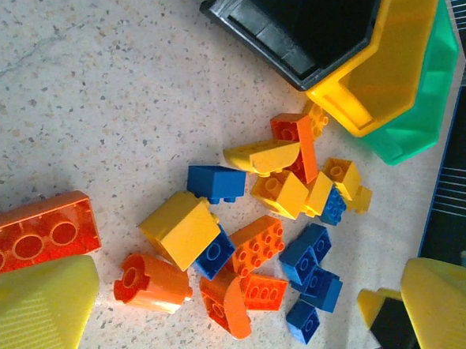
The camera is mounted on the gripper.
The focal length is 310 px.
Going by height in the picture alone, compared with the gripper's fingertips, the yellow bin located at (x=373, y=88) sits higher.
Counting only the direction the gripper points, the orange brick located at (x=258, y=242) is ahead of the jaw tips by 142 mm.
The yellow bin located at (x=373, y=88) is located 319 mm from the end effector's fingertips.
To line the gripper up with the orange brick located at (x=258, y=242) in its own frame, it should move 9 mm to the right and 117 mm down.
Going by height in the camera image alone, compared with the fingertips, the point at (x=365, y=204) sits higher.
